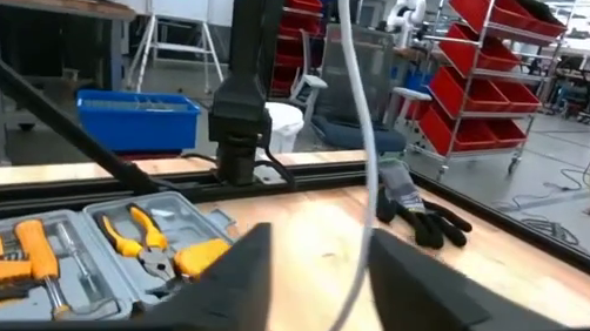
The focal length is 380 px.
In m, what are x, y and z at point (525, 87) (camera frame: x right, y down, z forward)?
(2.008, -0.679, 3.354)

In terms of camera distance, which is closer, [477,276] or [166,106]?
[477,276]

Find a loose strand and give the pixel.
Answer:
(366, 222)

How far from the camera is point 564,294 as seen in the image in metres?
0.461

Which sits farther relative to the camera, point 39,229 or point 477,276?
point 477,276

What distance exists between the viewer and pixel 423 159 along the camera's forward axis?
11.231 ft

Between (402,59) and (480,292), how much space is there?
352.5 centimetres

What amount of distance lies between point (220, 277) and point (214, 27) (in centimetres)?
491.5

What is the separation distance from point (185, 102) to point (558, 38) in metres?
3.017

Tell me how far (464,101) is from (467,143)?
1.223 feet

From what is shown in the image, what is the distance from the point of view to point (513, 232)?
59.6 cm

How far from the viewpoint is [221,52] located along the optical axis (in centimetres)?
472.7

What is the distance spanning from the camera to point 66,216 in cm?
41.2

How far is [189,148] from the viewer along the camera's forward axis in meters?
1.978

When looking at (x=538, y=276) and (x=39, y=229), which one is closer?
(x=39, y=229)

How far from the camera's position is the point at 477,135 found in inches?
125.69

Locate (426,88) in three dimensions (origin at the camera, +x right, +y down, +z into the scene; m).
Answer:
(1.098, -0.645, 3.236)

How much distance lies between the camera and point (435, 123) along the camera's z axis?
3.142 meters
